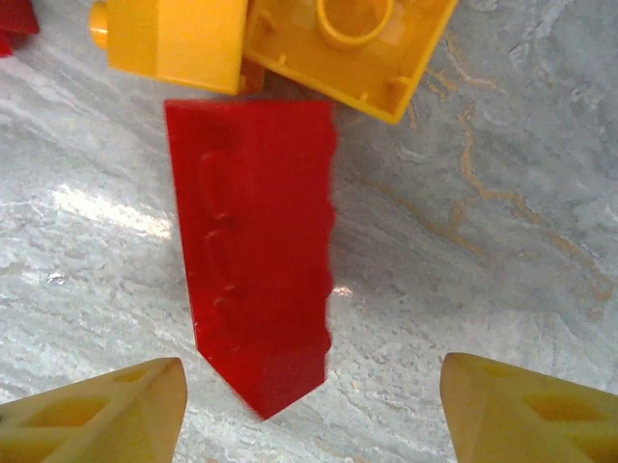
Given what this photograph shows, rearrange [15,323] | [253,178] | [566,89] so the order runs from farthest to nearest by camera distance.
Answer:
[15,323], [566,89], [253,178]

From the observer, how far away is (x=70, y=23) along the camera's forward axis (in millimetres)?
85

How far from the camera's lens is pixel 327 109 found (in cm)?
6.9

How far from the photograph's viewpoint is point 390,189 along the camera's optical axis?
0.320ft

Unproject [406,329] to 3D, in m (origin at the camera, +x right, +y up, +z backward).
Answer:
(0.029, -0.029, -0.113)

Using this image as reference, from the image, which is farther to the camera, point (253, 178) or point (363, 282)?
point (363, 282)

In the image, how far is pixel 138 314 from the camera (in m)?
0.112

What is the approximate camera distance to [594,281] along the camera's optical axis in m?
0.106

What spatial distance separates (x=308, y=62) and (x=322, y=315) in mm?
53

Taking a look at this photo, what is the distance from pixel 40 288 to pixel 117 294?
0.023 metres

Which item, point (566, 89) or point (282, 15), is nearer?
point (282, 15)

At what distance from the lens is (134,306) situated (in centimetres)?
11.1

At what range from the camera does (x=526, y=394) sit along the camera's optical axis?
0.070 m

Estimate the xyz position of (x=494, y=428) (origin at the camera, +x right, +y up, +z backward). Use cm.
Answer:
(3.4, -3.6, -6.8)

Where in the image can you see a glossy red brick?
(256, 270)

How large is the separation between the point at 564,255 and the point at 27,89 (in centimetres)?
14.5

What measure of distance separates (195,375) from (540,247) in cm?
10.9

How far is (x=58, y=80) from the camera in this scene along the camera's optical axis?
0.089 meters
